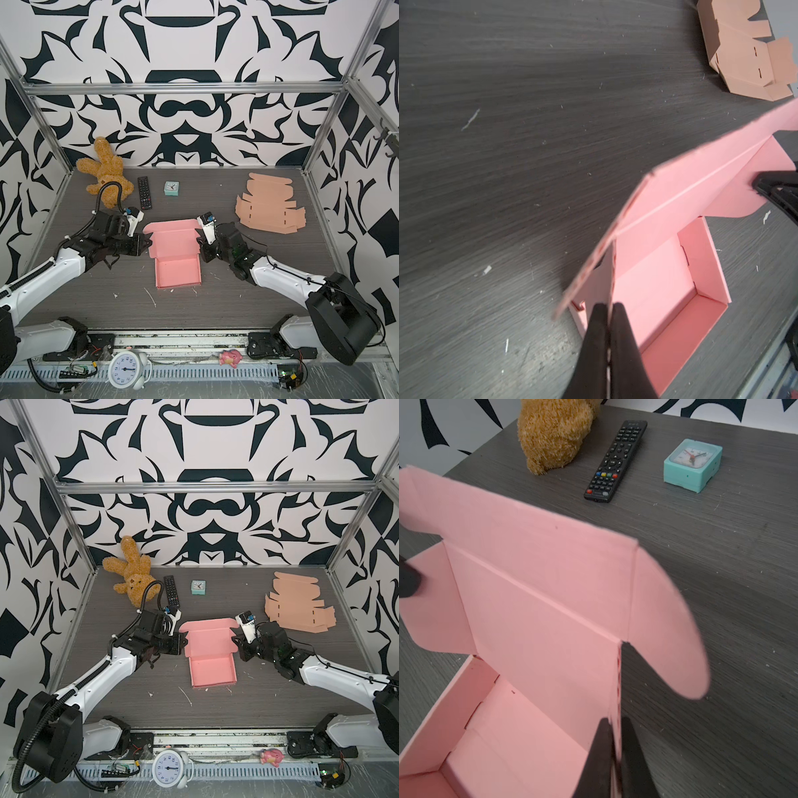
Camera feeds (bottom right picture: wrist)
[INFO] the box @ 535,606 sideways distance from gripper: 38 millimeters to the left.
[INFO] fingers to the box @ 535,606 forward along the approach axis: 35 millimeters.
